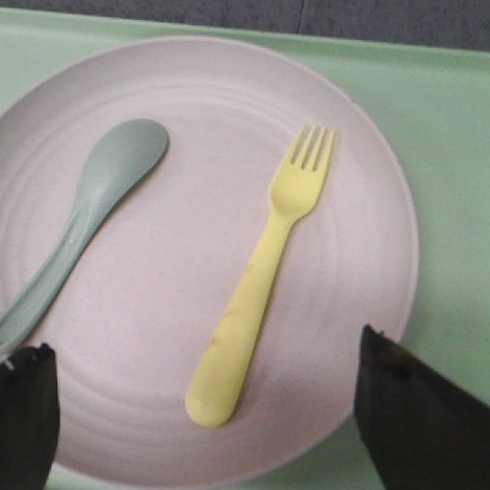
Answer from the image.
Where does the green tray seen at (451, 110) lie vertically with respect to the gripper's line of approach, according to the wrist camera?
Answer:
3.7 centimetres up.
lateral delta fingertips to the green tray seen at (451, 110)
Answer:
About 13.7 centimetres right.
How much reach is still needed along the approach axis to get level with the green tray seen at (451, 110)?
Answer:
It's 19.6 centimetres.
